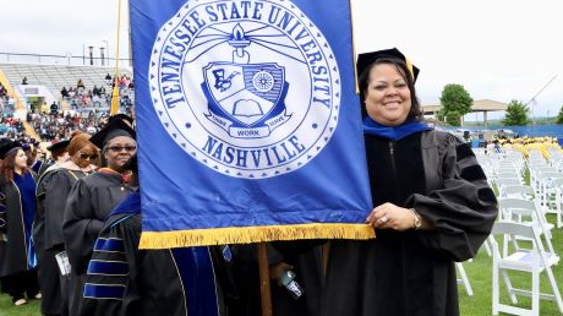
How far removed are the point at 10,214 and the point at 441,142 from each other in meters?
5.88

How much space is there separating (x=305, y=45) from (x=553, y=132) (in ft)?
151

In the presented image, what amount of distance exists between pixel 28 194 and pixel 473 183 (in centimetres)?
583

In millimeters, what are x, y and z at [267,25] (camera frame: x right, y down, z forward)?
(-51, -493, 1898)

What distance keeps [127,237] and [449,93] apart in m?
72.3

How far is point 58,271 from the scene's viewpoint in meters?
5.41

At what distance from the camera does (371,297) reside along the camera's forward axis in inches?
79.4

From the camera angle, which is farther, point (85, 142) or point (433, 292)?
point (85, 142)

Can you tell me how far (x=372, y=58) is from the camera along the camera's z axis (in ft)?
6.97

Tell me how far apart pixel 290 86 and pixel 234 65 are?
0.73ft

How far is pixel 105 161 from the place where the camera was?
3472 mm

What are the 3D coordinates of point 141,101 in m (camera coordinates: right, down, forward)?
(-0.51, -0.21, 1.91)

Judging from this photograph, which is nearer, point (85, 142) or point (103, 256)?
point (103, 256)

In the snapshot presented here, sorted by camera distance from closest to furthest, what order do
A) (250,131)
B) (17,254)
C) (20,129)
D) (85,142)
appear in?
(250,131) → (85,142) → (17,254) → (20,129)

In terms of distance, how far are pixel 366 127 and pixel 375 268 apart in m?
0.58

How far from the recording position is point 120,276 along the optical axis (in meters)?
2.41

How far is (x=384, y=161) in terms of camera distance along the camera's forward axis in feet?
6.78

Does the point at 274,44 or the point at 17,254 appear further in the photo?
the point at 17,254

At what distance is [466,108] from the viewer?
66.9 metres

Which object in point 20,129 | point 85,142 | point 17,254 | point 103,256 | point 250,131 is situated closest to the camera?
point 250,131

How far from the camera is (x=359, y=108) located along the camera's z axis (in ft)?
6.31

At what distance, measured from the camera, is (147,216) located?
196 centimetres

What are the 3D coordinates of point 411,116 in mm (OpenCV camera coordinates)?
(559, -176, 2162)
